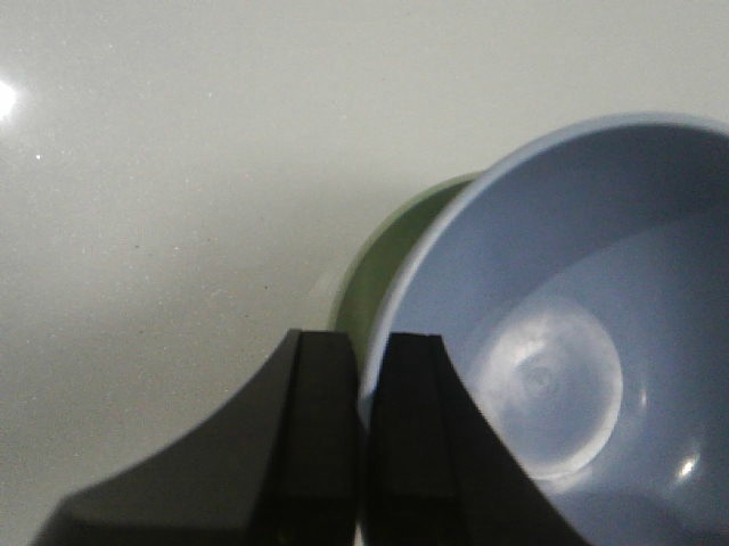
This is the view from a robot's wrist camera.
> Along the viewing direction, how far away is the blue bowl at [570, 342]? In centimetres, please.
~16.3 cm
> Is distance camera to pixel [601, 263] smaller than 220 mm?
Yes
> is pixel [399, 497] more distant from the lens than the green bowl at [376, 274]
No
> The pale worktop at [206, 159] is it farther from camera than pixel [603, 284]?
Yes
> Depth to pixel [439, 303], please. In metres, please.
~0.146 m
